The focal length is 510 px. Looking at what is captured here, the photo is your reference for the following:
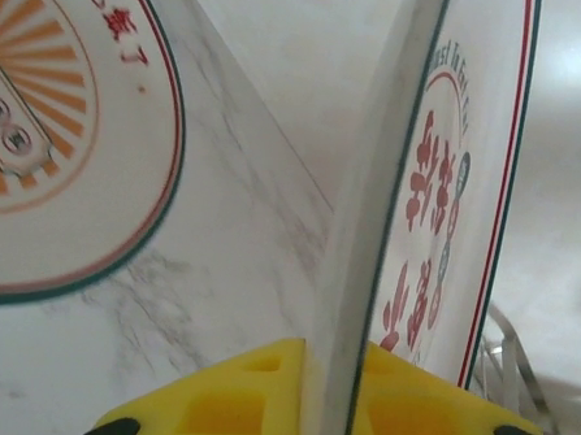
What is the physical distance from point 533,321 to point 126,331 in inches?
17.13

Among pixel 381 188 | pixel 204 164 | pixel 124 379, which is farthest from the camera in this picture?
pixel 204 164

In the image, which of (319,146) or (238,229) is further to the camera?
(319,146)

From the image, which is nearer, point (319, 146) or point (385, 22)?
point (385, 22)

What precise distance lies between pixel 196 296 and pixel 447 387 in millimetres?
250

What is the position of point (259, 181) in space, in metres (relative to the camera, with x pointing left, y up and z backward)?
(0.023, 0.028, -0.390)

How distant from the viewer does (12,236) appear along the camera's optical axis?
20.5cm

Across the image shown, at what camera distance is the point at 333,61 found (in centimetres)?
37.6

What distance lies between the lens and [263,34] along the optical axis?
0.38 metres

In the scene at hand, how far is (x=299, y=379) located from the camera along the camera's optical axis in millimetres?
75

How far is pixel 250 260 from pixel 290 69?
5.91 inches

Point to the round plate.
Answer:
(471, 160)

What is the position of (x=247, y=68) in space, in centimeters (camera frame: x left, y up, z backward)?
(3.3, 11.8, -40.0)

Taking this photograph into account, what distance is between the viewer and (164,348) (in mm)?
279

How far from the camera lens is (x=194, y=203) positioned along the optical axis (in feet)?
1.06

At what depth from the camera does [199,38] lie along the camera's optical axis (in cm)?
36.3

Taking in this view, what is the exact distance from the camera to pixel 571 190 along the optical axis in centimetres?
40.0

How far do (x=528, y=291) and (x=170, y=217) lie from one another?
1.217 ft
